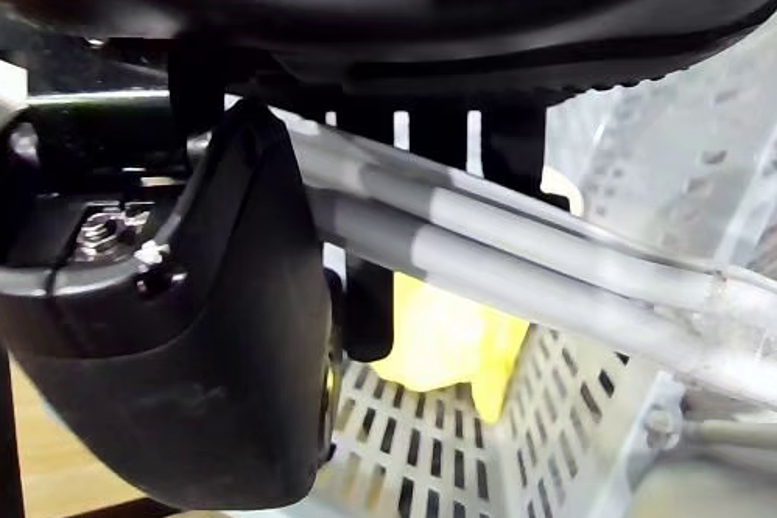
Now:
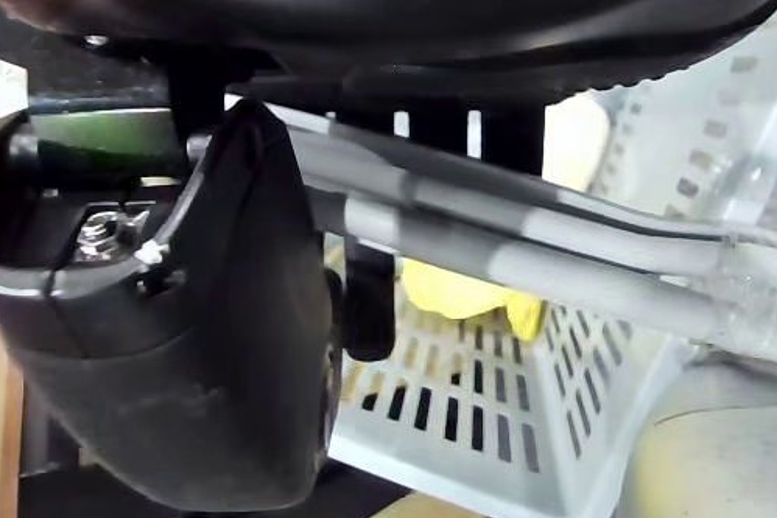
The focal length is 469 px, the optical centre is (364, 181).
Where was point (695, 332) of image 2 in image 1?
moved
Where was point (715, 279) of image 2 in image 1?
moved
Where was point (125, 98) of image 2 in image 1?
moved
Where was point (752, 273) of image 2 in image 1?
moved
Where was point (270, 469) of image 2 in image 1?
on the gripper
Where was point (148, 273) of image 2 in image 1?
on the gripper
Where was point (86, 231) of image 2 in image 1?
on the gripper
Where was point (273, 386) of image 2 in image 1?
on the gripper
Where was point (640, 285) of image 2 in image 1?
moved
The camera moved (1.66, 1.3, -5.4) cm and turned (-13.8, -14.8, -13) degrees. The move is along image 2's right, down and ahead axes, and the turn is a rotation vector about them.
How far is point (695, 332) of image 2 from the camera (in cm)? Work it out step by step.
In image 1: it moved, so can't triangulate
Depth ~ 7.6 cm
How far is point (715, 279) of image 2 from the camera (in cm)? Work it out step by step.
In image 1: it moved, so can't triangulate
Depth ~ 7.5 cm
